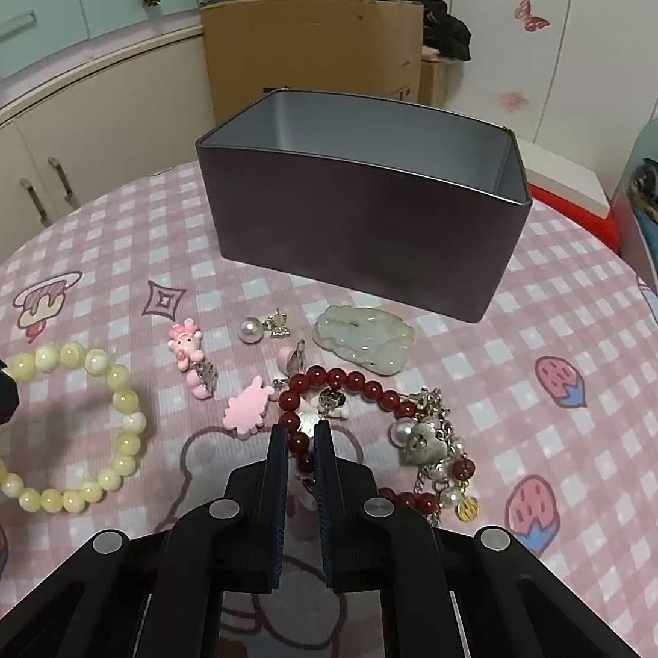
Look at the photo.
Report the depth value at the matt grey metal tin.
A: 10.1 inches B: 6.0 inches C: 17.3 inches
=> B
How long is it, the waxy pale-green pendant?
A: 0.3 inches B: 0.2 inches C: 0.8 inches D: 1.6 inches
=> D
